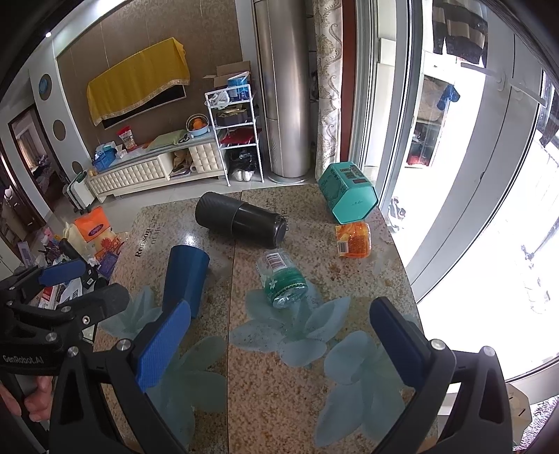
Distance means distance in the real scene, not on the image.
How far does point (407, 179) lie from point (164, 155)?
2.389m

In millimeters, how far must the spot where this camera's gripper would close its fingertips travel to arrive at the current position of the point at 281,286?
169

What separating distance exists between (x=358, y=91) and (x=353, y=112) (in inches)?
7.12

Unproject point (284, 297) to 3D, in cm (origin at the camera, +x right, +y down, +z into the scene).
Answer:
(0.5, 8.8, 30.4)

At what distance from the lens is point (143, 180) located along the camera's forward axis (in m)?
1.983

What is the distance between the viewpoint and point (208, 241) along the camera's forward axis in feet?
1.439

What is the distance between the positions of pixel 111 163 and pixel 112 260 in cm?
186.4

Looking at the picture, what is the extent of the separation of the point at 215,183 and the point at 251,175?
39.2cm

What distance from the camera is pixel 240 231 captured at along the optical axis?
38.4 centimetres

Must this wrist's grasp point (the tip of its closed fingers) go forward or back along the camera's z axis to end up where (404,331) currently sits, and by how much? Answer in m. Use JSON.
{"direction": "back", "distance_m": 0.052}

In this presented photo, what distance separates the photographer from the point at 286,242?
420 mm

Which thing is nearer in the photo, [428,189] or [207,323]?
[207,323]

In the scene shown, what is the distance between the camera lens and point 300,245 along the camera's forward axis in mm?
414

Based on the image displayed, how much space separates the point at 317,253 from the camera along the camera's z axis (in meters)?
0.398

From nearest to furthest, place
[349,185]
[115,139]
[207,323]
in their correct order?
[207,323] < [349,185] < [115,139]

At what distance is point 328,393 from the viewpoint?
0.787ft

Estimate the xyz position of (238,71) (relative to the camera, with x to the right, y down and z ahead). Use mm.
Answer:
(-354, -1364, 1345)

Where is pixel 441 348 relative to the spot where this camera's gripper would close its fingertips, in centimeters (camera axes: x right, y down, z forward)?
(6.6, 1.0, -6.9)

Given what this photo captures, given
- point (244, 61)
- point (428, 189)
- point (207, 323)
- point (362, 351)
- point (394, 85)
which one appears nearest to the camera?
point (362, 351)

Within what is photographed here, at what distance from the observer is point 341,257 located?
38.9 cm

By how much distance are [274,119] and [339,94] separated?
54.5cm

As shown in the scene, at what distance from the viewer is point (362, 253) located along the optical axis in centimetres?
34.3

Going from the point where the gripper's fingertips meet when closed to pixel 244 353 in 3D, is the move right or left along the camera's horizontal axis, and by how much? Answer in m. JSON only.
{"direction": "left", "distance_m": 0.058}

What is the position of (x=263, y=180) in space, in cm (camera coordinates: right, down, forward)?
(-17.3, -56.5, 207.0)

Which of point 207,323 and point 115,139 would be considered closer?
point 207,323

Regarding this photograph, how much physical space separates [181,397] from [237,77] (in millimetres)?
1740

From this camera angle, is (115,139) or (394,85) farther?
(115,139)
